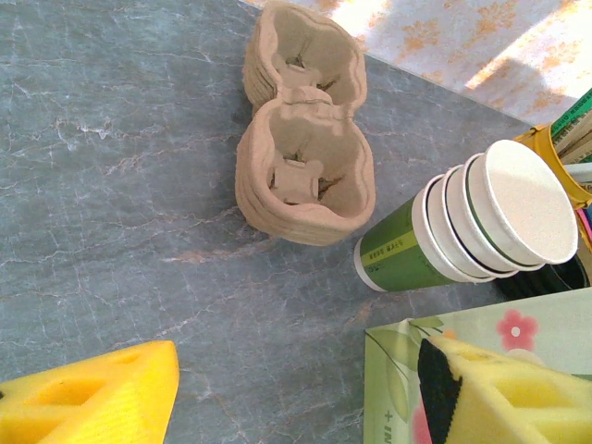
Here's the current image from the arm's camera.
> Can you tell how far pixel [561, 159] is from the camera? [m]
It's 0.418m away.
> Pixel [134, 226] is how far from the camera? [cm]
27.8cm from the camera.
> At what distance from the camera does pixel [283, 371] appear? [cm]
Roughly 28.9cm from the viewpoint.
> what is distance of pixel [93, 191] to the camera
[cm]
Roughly 27.4cm.
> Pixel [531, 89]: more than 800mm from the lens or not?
No.
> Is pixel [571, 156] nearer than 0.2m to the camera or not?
No.
